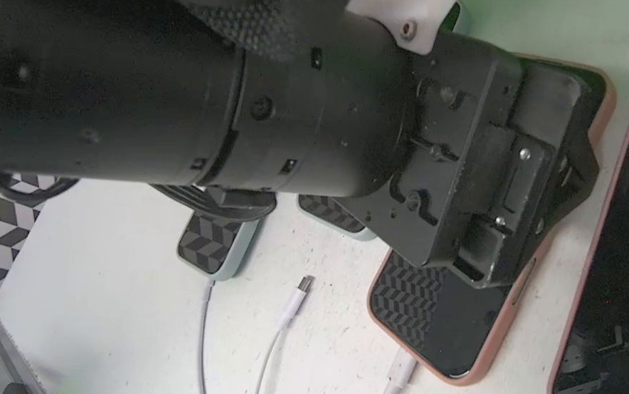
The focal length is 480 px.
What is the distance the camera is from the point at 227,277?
0.328 meters

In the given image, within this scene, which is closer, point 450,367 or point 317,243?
point 450,367

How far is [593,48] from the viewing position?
20.9cm

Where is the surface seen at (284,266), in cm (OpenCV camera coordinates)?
(-1.5, 3.9, 30.0)

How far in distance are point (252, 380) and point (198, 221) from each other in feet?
0.366

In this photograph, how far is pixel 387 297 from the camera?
0.239 metres

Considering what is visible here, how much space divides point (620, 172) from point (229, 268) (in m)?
0.234

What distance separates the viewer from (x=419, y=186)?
14.3cm

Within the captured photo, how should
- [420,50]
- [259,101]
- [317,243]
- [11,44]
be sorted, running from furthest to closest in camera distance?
1. [317,243]
2. [420,50]
3. [259,101]
4. [11,44]

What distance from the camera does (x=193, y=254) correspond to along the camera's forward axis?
34.3 cm

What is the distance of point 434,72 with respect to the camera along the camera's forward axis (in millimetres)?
140

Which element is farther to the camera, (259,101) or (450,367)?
(450,367)

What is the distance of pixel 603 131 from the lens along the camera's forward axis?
0.636ft

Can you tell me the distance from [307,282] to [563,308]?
142 millimetres

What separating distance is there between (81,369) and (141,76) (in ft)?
1.227

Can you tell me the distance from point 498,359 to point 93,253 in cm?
38.6

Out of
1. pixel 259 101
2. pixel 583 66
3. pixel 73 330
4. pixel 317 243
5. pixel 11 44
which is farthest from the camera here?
pixel 73 330

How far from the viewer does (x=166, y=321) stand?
0.360m

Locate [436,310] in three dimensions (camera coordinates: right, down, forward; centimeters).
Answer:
(5.8, 4.9, 21.9)

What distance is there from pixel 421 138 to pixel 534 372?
109 millimetres

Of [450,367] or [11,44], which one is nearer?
[11,44]

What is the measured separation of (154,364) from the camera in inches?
13.87

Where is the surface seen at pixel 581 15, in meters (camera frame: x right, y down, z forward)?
(0.134, -0.085, 0.218)
